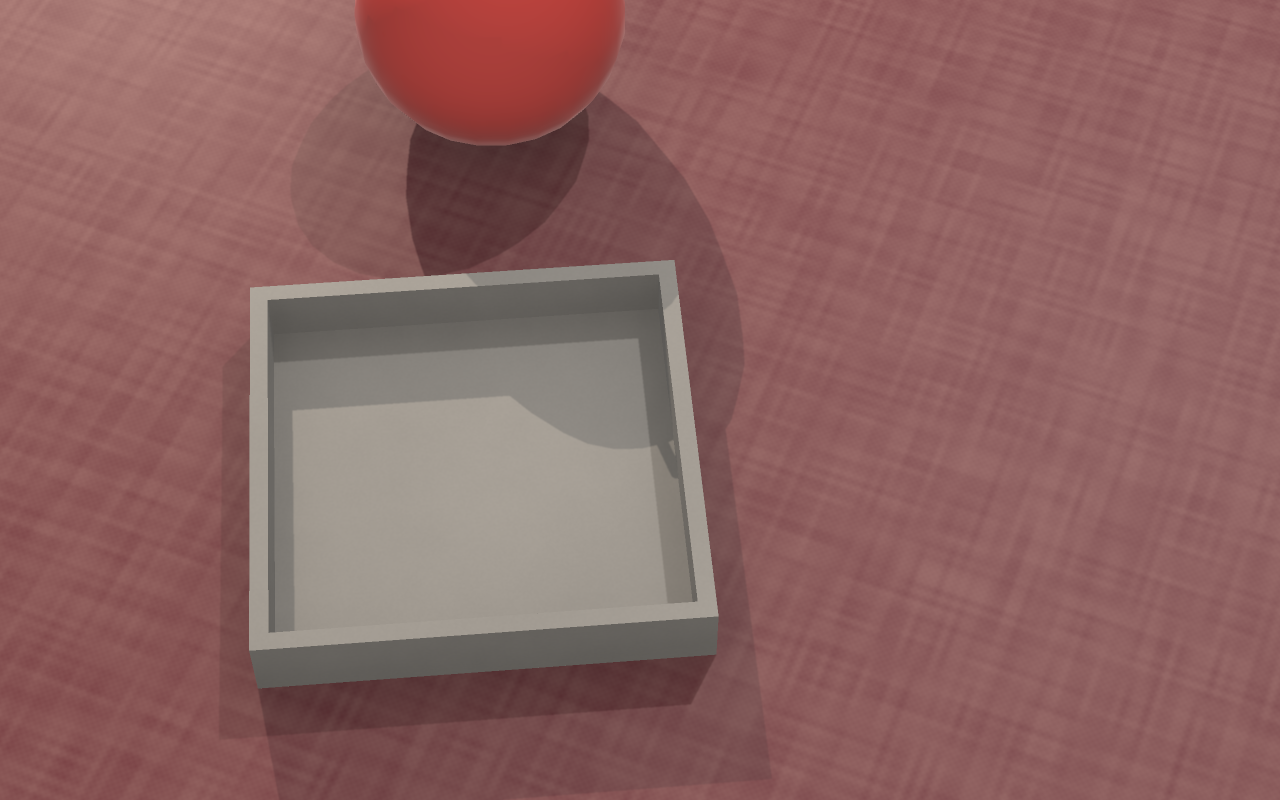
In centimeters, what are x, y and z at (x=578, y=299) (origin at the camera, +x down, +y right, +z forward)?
(-2.4, -1.5, 61.8)

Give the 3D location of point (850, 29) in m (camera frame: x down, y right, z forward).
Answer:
(-0.100, 0.057, 0.684)

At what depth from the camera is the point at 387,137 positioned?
2.166 feet

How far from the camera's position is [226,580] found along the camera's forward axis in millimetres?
580

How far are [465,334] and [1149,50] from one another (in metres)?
0.204

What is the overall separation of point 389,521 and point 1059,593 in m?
0.154

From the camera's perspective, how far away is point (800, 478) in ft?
1.962

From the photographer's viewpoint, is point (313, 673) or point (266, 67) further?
point (266, 67)

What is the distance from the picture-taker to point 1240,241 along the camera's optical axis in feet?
2.104

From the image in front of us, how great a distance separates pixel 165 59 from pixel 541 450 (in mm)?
165

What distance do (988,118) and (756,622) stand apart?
0.547 ft

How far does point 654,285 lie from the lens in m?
0.616

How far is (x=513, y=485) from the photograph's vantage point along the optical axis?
23.33 inches

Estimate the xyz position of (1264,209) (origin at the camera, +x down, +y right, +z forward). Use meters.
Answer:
(-0.048, 0.159, 0.647)

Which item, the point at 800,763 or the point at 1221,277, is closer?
the point at 800,763

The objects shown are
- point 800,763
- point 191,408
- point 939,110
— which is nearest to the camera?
point 800,763

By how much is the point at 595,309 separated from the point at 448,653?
0.343 feet

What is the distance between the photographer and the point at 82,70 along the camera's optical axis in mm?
674

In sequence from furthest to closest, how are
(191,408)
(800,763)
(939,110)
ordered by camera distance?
1. (939,110)
2. (191,408)
3. (800,763)

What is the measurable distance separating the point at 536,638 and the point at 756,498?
6.9 centimetres

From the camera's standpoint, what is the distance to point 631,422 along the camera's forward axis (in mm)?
603

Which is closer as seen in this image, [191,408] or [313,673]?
[313,673]

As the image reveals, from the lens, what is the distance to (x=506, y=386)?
609 millimetres
